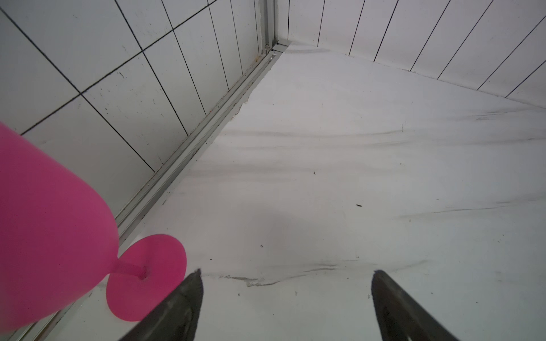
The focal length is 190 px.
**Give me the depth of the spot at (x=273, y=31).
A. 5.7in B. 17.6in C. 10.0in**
B. 17.6in

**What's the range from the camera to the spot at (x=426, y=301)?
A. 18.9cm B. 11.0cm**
A. 18.9cm

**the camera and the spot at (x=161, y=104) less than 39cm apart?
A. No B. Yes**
B. Yes

